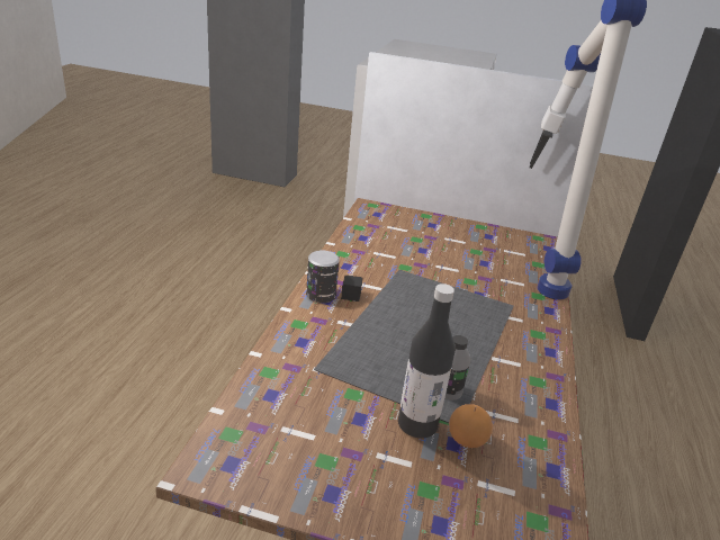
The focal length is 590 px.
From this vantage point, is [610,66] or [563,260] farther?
[563,260]

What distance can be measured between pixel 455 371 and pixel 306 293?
45.8 cm

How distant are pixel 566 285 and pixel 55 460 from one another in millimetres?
1693

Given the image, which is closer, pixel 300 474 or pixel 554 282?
pixel 300 474

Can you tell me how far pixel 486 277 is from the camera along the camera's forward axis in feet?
5.322

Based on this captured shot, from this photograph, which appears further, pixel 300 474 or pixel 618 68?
pixel 618 68

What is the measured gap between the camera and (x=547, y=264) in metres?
1.549

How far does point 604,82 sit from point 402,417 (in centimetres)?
87.5

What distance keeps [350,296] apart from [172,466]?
2.000 feet

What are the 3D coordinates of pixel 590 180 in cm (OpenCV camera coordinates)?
(55.3, -21.5, 143.2)

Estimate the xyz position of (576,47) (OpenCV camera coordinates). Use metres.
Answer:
(0.555, -0.569, 1.526)

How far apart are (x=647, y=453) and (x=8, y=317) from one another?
2.661 meters

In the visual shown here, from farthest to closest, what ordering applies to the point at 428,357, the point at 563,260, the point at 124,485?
the point at 124,485 > the point at 563,260 > the point at 428,357

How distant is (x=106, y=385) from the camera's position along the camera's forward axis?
7.418 feet

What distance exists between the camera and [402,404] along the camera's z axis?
3.560 ft

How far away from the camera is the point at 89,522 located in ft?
5.788

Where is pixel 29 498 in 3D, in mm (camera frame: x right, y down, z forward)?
(-1014, 704, 1812)

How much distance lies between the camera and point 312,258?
1399 mm

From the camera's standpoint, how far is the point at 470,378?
1246mm

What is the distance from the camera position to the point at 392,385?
1.203 meters

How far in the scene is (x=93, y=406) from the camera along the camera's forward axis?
7.091ft

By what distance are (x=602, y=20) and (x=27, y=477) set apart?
207.7 cm

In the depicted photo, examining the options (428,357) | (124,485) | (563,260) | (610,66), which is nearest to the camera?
(428,357)
